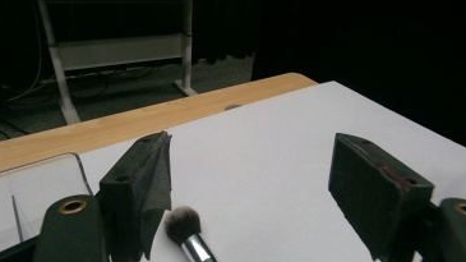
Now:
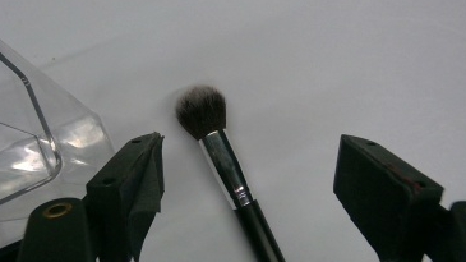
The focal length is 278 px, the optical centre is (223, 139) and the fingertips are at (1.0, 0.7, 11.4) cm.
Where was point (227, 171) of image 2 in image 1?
out of view
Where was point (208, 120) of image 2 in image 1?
[188, 227]
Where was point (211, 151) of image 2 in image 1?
[191, 249]
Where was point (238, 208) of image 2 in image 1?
out of view
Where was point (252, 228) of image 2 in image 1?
out of view
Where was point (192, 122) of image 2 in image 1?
[176, 230]
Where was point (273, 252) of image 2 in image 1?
out of view
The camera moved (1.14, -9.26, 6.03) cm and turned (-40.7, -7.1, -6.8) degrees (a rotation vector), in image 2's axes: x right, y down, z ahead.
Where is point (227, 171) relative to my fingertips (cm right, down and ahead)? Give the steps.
Match in image 1: out of view, so can't triangulate
Depth ≈ 17.8 cm
Right of the camera = (x − centre x) × depth / focal length = (227 − 223) × 17.8 / 278 = 0.3 cm
Down from the camera = (y − centre y) × depth / focal length = (171 − 139) × 17.8 / 278 = 2.0 cm
Offset = (right, down, depth) − fingertips = (0.3, 2.0, 17.8) − (1.0, 0.7, 11.4) = (-0.7, 1.3, 6.4) cm
Between the fingers? no
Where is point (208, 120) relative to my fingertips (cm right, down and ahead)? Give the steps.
Match in image 1: (188, 227)
Lens distortion: small
With the camera's turn undone = (188, 227) rotated by (40.7, 7.1, 6.8) degrees = (225, 18)
Shift in y = 18 − 120 = -102 px
Pixels from centre = 18 − 139 = -121 px
Depth = (focal length × move down − pixels from centre × move ahead) / shift = (278 × (-9.26) − (-121) × 6.03) / (-102) = (-2574.28 − (-729.63)) / (-102) = -1844.65 / (-102) = 18.1 cm
Right of the camera = (x − centre x) × depth / focal length = (208 − 223) × 18.1 / 278 = -1.0 cm
Down from the camera = (y − centre y) × depth / focal length = (120 − 139) × 18.1 / 278 = -1.2 cm
Offset = (right, down, depth) − fingertips = (-1.0, -1.2, 18.1) − (1.0, 0.7, 11.4) = (-2.0, -1.9, 6.7) cm
Between the fingers? no
